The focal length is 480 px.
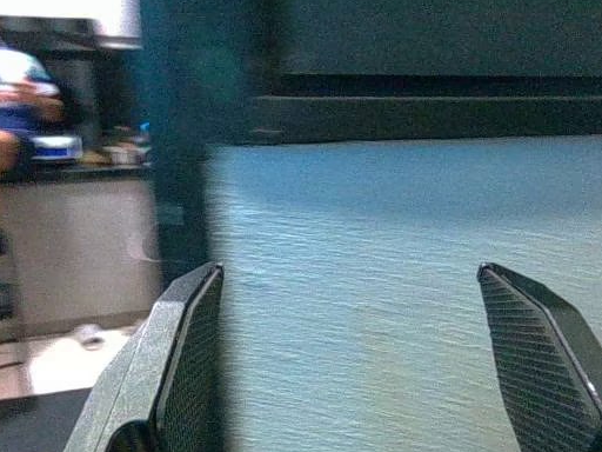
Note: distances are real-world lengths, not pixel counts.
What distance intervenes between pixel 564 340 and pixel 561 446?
0.017 metres

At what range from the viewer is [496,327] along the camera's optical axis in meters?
0.103

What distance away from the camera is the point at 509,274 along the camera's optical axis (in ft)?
0.327

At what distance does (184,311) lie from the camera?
0.280 feet

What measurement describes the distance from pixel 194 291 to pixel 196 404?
0.020 metres

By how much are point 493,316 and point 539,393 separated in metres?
0.024

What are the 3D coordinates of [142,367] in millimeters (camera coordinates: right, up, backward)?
(-25, -22, -74)

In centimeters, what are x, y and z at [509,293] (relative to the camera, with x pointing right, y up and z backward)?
(4.2, -1.3, -9.5)

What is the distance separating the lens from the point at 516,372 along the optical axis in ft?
0.304

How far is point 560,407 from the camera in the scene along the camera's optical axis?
3.03 inches

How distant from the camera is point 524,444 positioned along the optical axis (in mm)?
89

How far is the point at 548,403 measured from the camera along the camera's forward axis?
0.080m

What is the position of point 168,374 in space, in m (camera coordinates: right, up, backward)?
(-0.020, -0.023, -0.074)

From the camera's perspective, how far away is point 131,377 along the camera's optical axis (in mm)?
73

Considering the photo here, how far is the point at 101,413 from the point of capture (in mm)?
68
